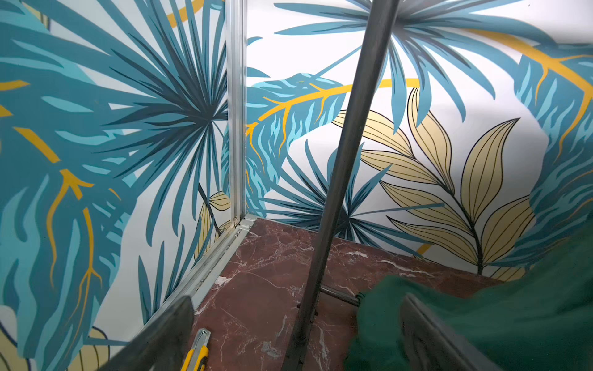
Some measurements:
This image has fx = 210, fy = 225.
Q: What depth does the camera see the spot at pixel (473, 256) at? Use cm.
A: Approximately 52.3 centimeters
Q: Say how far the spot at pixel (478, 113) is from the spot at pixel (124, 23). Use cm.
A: Approximately 59.2 centimeters
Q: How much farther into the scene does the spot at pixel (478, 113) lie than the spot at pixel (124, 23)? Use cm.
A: Approximately 17.2 centimeters
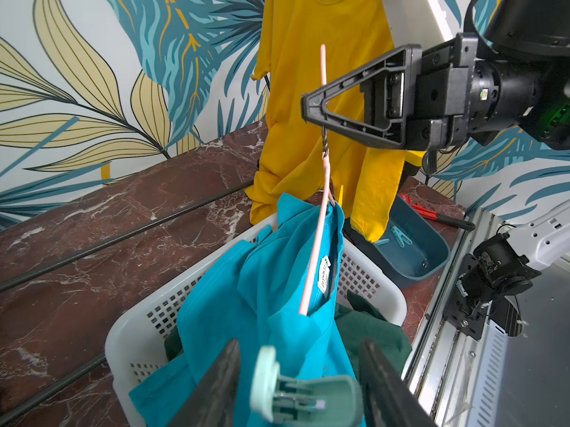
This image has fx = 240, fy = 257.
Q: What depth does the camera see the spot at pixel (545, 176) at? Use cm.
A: Approximately 55.6 centimeters
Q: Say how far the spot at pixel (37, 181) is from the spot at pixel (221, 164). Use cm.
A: Approximately 36.8 centimeters
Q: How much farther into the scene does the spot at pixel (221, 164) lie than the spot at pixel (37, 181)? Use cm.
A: Approximately 17.3 centimeters
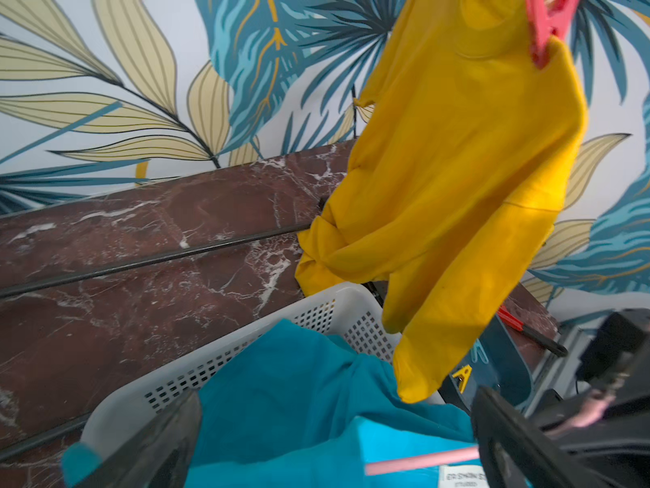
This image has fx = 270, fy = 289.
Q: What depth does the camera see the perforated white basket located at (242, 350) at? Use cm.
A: Approximately 32.3 centimeters
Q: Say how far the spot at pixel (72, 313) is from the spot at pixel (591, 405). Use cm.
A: Approximately 55.5 centimeters
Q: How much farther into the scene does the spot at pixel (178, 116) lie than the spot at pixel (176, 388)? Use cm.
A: Approximately 20.2 centimeters
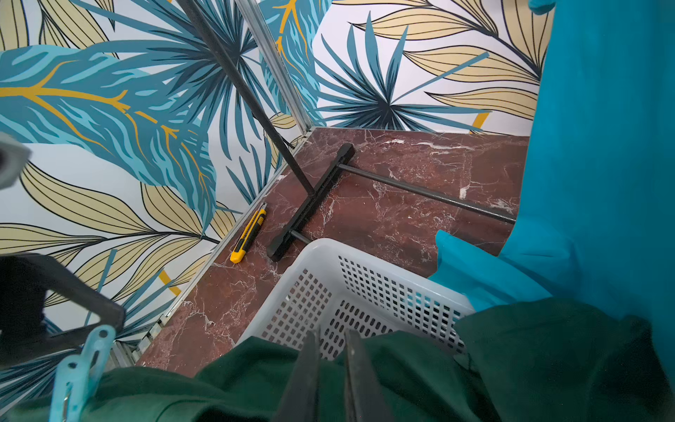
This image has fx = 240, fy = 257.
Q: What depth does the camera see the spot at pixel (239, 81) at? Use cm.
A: Approximately 34.1 centimeters
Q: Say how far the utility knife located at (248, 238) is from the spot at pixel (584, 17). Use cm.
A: Approximately 57.4 centimeters
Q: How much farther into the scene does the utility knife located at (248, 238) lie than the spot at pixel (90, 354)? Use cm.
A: Approximately 41.5 centimeters
